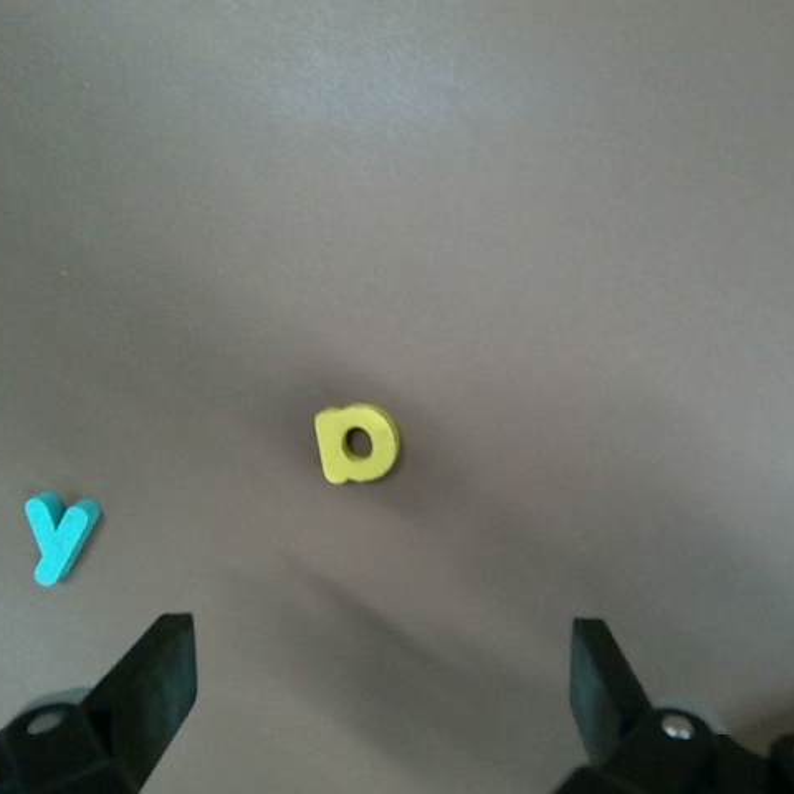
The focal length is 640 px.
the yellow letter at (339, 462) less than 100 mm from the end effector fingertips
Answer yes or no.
yes

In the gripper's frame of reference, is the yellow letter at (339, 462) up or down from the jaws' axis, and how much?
34 mm up

